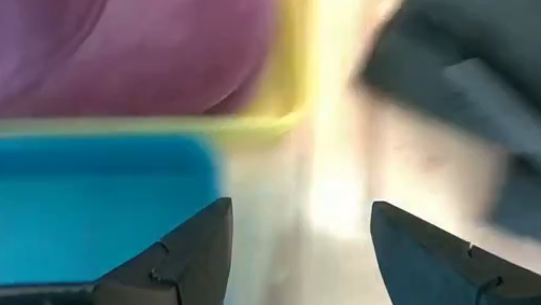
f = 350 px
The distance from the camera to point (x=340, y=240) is 20.0 centimetres.
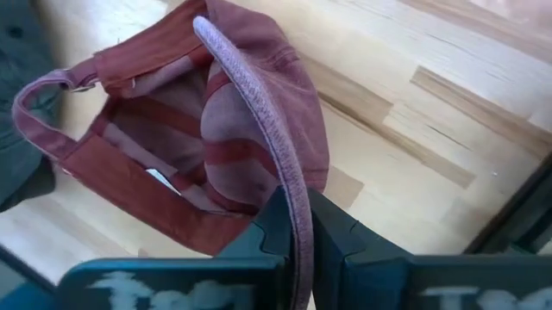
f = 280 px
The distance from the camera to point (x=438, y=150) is 18.9 centimetres.
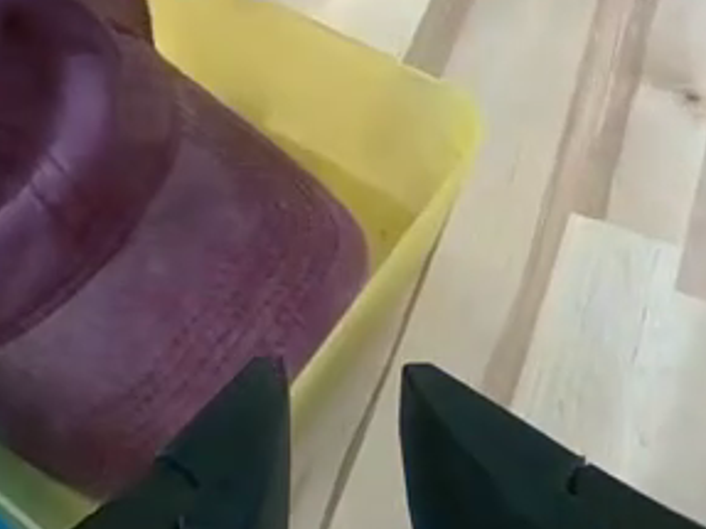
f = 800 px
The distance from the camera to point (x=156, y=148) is 24.7 centimetres.
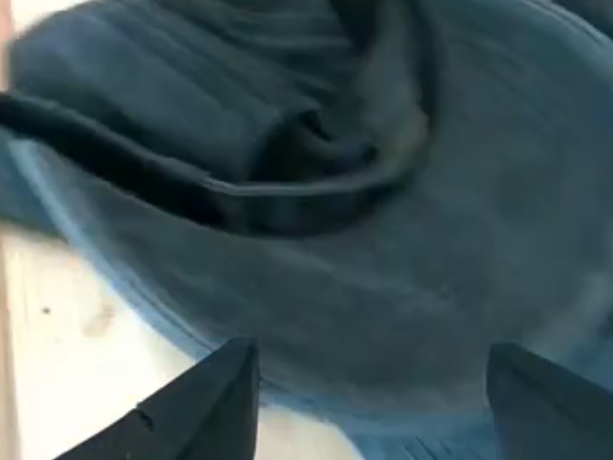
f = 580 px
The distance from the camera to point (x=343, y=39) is 22.4 centimetres.
